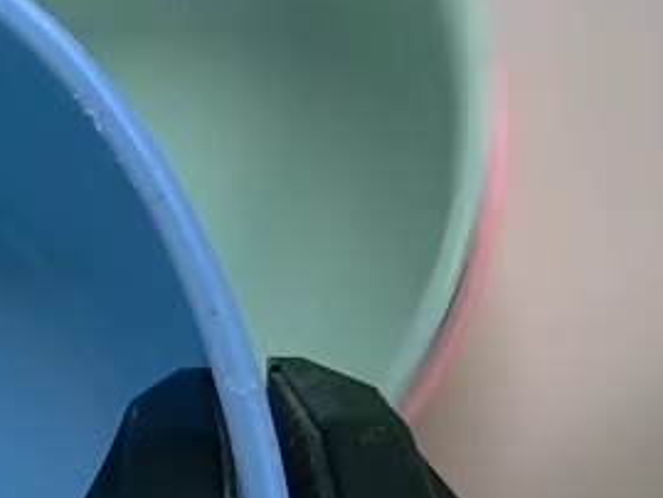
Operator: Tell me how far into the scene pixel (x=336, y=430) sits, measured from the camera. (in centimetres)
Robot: approximately 7.4cm
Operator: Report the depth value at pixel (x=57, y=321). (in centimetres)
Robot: approximately 11.0cm
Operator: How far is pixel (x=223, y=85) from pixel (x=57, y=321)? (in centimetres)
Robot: approximately 9.4cm
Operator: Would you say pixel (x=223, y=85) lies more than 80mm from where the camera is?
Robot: yes
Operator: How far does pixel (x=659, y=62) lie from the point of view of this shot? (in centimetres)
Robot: approximately 19.9cm
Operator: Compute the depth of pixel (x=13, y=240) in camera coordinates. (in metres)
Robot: approximately 0.111m
